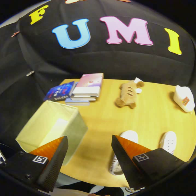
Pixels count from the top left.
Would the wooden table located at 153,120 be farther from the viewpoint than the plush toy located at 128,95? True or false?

false

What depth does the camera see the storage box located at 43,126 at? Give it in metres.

about 0.382 metres

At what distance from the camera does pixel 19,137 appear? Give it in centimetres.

about 23.5 centimetres

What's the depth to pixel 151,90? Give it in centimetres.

about 56.3 centimetres

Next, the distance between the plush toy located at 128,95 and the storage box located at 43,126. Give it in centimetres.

about 49.7 centimetres

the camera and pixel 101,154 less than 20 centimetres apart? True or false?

false

